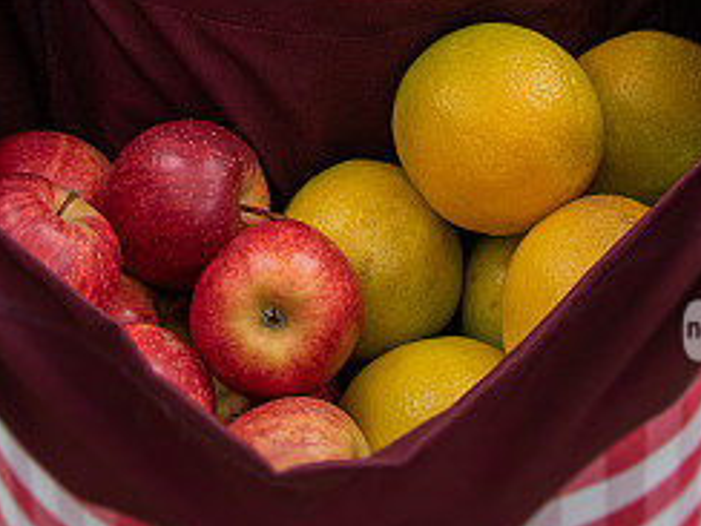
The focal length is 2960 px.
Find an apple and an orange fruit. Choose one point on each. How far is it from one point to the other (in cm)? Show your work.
Apple: at (277, 308), depth ~ 115.2 cm
Orange fruit: at (498, 127), depth ~ 113.9 cm
Difference in the image plane ~ 11.0 cm
Depth difference = 115.2 - 113.9 = 1.3 cm
Straight-line distance = sqrt(difference in the image plane**2 + depth difference**2) = sqrt(11.0**2 + 1.3**2) = 11.1 cm
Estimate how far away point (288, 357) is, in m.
1.153
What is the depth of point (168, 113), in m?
1.222
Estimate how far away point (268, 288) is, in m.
1.150
